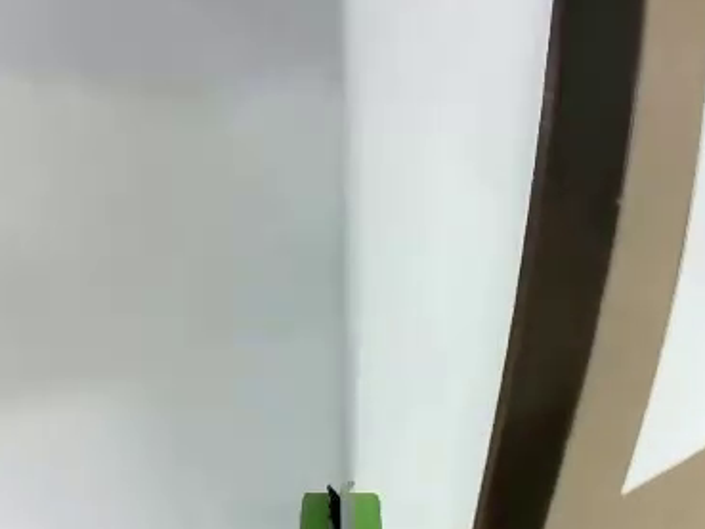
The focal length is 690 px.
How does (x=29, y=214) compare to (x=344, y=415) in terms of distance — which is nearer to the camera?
(x=29, y=214)

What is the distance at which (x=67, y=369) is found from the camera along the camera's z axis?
0.646 ft

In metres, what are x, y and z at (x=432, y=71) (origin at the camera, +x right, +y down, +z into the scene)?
(0.027, -0.065, 0.225)

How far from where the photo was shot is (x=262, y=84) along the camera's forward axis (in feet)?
0.650

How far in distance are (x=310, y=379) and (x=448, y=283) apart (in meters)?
0.064

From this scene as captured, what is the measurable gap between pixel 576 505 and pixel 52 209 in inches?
13.38

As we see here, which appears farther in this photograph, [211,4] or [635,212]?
[635,212]

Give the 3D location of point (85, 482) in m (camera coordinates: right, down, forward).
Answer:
(-0.091, 0.072, 0.212)

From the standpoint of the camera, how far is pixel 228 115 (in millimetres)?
196

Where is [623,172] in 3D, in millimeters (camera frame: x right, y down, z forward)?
(102, -37, 247)

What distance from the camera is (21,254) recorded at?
0.584 ft

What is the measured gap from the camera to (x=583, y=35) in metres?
0.239

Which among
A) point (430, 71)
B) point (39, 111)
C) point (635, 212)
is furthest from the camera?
point (635, 212)

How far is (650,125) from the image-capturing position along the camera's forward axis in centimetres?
29.2

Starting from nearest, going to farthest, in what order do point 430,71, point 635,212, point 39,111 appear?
point 39,111 < point 430,71 < point 635,212

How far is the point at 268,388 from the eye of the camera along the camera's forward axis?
0.779 ft

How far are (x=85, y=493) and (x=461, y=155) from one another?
0.582 ft

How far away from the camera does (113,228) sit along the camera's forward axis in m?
0.190

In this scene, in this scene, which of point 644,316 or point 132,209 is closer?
point 132,209

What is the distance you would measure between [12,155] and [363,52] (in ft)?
0.359

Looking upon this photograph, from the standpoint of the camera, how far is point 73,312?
19.2cm

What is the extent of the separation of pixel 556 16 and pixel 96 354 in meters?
0.201

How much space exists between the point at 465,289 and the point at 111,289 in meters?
0.136
